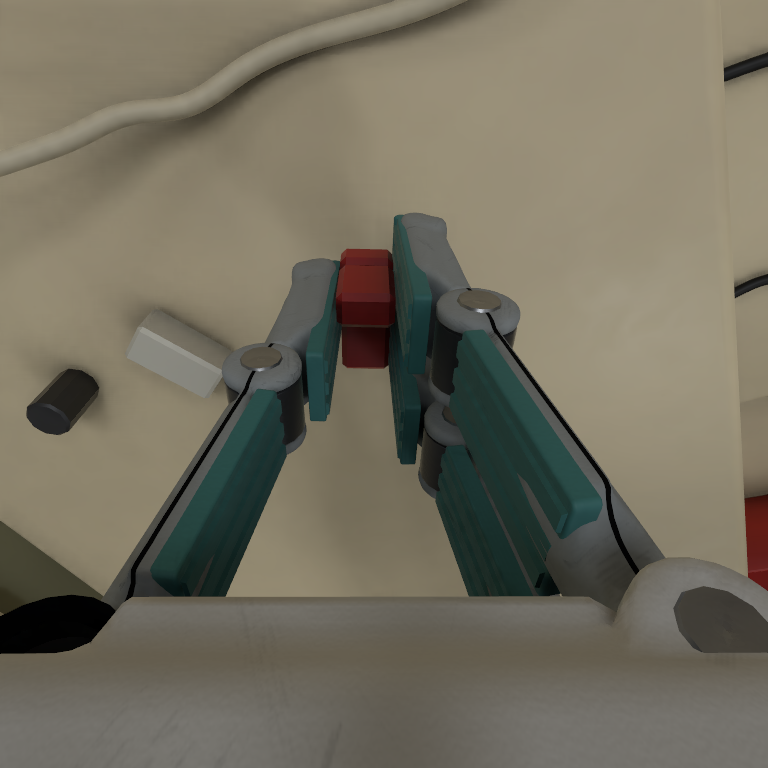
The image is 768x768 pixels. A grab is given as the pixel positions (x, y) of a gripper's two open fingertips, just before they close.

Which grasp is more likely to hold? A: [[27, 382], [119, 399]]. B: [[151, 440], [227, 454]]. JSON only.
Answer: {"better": "A", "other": "misses"}

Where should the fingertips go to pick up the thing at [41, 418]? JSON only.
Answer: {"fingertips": [[29, 361], [115, 417]]}

